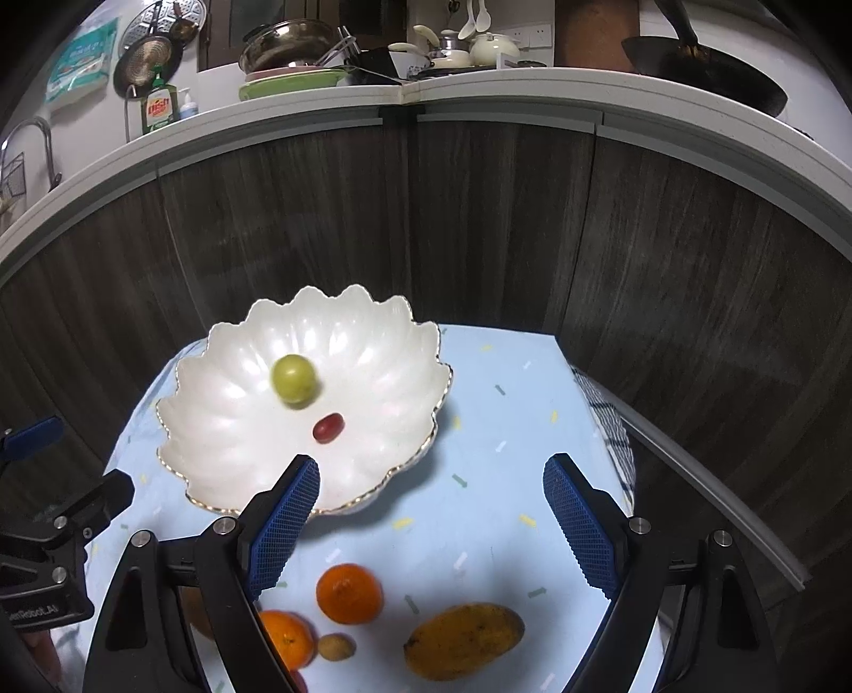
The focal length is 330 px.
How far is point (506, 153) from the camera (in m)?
0.363
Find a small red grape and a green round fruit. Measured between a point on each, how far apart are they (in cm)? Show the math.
Small red grape: pixel (328, 428), depth ≈ 28.1 cm
Green round fruit: pixel (292, 377), depth ≈ 30.6 cm
Difference in the image plane ≈ 6.4 cm
Depth difference = 30.6 − 28.1 = 2.5 cm
Distance = √(difference in the image plane² + depth difference²) = √(6.4² + 2.5²) = 6.9 cm
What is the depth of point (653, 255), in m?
0.271
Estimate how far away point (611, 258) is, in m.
0.317
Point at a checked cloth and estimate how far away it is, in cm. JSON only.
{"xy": [613, 427], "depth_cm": 29.8}
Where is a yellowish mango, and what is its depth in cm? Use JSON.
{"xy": [464, 640], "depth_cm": 14.2}
